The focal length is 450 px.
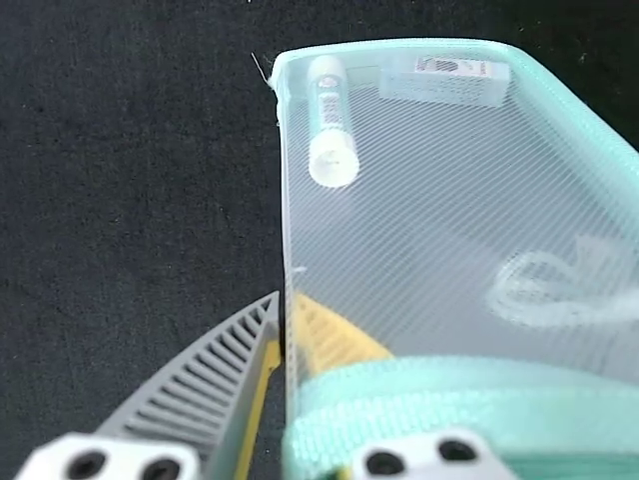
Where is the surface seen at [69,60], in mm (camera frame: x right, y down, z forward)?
(-109, -79, 208)

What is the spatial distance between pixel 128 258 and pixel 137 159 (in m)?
0.05

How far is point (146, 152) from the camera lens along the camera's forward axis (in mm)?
218

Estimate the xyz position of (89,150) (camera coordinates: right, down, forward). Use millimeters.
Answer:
(-105, -40, 218)

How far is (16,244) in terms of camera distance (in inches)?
9.09

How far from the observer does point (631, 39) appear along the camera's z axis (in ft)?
0.66

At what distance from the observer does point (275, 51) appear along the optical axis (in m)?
0.20

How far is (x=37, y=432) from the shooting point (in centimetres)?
25.8

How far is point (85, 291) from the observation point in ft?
0.78

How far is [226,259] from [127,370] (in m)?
0.09

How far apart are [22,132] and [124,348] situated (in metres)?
0.12

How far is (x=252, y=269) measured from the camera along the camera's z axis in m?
0.23

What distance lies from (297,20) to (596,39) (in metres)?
0.13

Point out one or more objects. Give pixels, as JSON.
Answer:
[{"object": "glue stick", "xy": [330, 120]}]

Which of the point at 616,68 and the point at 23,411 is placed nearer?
the point at 616,68

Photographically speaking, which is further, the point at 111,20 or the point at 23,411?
the point at 23,411

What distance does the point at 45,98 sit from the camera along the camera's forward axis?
213mm
